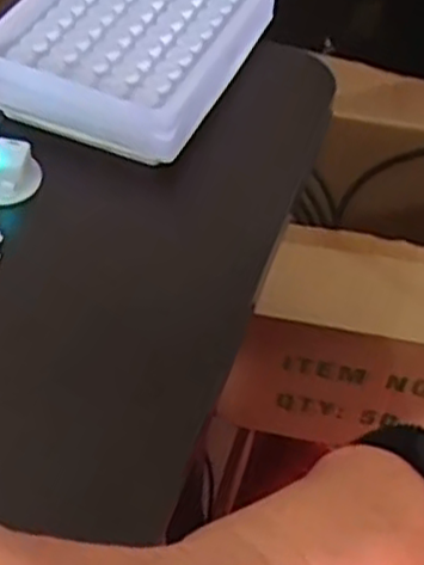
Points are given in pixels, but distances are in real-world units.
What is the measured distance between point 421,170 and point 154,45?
0.343m

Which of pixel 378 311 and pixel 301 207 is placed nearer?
pixel 378 311

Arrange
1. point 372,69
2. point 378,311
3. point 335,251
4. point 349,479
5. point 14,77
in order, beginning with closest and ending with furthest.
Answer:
1. point 349,479
2. point 14,77
3. point 378,311
4. point 335,251
5. point 372,69

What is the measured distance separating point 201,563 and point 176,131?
20.0 centimetres

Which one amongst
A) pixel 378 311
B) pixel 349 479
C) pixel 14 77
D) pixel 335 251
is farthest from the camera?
pixel 335 251

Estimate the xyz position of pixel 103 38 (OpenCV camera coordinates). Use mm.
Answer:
(-50, -112, 389)

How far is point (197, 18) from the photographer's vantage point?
0.401 meters

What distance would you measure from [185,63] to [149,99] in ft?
0.103

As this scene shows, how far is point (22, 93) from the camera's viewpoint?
37.5 cm

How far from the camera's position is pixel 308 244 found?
1.921ft

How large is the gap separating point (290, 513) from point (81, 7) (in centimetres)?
26.8

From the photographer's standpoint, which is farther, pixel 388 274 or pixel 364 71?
pixel 364 71

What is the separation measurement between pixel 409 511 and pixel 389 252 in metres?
0.357

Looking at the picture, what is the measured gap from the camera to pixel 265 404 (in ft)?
2.031

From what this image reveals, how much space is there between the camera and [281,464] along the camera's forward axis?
664 millimetres

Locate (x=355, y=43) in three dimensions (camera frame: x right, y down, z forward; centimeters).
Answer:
(18.1, -30.1, 106.5)

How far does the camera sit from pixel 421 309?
53.7cm

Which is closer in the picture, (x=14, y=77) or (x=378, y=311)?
(x=14, y=77)

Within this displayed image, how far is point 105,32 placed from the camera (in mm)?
392

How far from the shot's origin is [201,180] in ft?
1.266

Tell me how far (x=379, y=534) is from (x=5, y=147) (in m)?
0.225

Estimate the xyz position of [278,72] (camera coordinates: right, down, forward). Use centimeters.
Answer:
(3.2, -10.2, 40.8)

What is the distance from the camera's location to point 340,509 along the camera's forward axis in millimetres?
246
